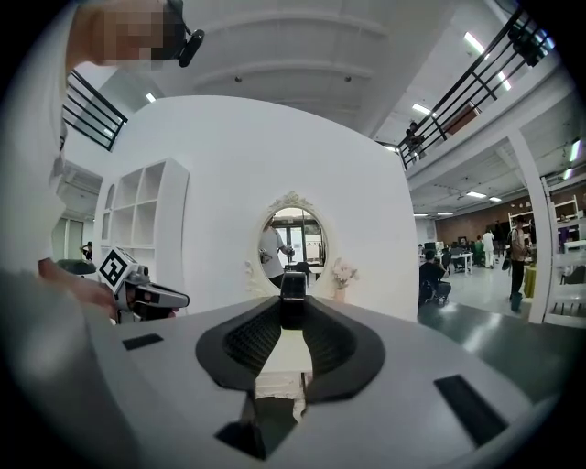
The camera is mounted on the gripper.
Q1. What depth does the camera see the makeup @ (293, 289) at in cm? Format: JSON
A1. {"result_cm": 11.0}

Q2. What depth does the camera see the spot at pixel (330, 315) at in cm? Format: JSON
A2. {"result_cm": 7.6}

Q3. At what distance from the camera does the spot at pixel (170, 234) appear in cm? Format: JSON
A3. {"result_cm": 78.2}

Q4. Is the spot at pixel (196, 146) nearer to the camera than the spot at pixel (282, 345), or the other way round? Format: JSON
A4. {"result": "spot at pixel (282, 345)"}

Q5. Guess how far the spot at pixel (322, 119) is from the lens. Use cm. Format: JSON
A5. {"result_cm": 101.6}

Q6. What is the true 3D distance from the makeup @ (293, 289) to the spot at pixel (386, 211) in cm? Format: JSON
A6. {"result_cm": 109.0}

